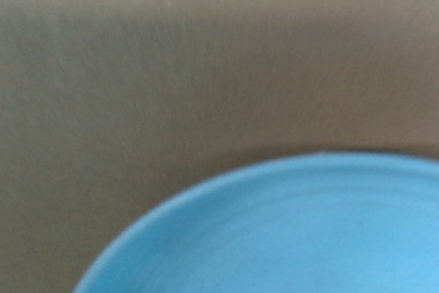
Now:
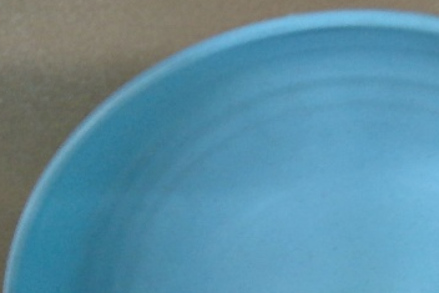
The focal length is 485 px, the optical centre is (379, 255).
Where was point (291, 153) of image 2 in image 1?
[308, 240]
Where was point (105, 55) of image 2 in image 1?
[151, 147]
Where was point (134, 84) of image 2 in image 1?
[182, 196]
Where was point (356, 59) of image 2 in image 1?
[371, 176]
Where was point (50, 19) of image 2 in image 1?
[106, 115]
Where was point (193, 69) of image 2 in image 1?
[233, 183]
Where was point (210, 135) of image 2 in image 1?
[239, 222]
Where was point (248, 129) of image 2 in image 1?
[273, 218]
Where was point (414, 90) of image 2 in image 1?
[420, 200]
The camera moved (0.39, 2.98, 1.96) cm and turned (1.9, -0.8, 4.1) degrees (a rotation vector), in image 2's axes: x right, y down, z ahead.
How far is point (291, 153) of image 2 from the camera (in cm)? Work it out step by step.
Match in image 1: (308, 240)
Lens distortion: small
Without the rotation = (308, 240) rotated by (-1.9, 0.8, -4.1) degrees = (315, 261)
Disparity in y = 261 − 153 = 108 px
Pixels from centre = 261 − 255 = 6 px
Depth = (focal length × move down − pixels from centre × move ahead) / disparity = (485 × 2.98 − 6 × 1.96) / 108 = (1445.3 − 11.76) / 108 = 1433.54 / 108 = 13.3 cm
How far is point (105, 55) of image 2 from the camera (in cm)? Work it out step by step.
Match in image 1: (151, 147)
Lens distortion: small
Without the rotation = (151, 147) rotated by (-1.9, 0.8, -4.1) degrees = (154, 180)
Disparity in y = 180 − 55 = 125 px
Pixels from centre = 180 − 255 = -75 px
Depth = (focal length × move down − pixels from centre × move ahead) / disparity = (485 × 2.98 − (-75) × 1.96) / 125 = (1445.3 − (-147)) / 125 = 1592.3 / 125 = 12.7 cm
